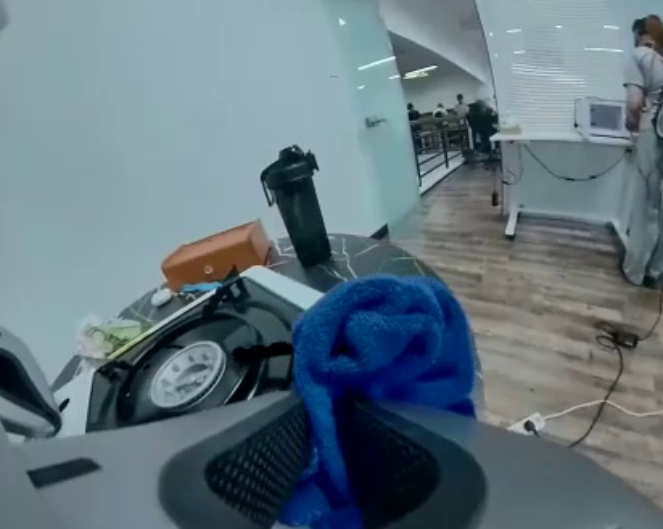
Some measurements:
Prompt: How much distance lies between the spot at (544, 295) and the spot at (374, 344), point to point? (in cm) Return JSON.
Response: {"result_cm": 156.1}

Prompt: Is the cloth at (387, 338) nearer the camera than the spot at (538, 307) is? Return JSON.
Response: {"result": true}

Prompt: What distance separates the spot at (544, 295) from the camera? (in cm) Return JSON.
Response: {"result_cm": 110.1}

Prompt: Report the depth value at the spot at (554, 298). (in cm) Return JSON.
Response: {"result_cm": 105.9}

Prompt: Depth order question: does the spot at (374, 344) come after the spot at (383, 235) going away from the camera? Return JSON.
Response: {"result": false}

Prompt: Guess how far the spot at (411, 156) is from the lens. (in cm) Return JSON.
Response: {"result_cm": 236.1}

